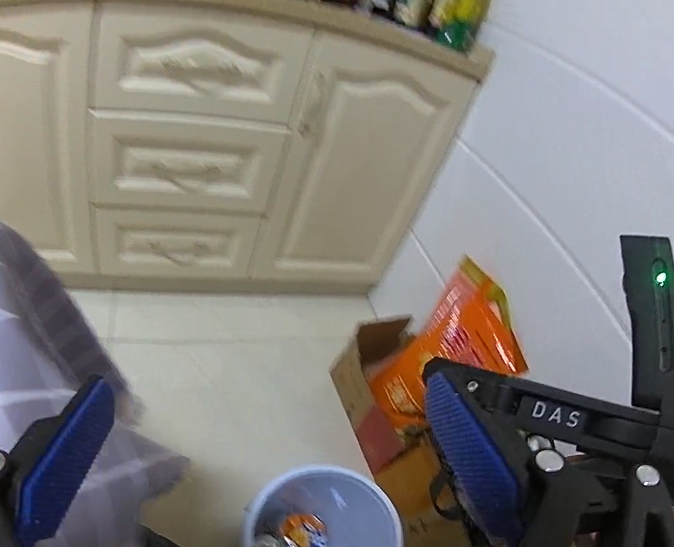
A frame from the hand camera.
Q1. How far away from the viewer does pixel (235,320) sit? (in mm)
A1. 1057 millimetres

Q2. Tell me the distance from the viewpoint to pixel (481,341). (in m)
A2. 0.804 metres

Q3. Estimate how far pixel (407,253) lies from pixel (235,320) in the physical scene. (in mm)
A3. 512 millimetres

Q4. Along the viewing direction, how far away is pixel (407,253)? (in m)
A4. 1.131 metres

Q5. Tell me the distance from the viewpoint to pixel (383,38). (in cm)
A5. 69.9 centimetres

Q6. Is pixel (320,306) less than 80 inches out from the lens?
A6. yes

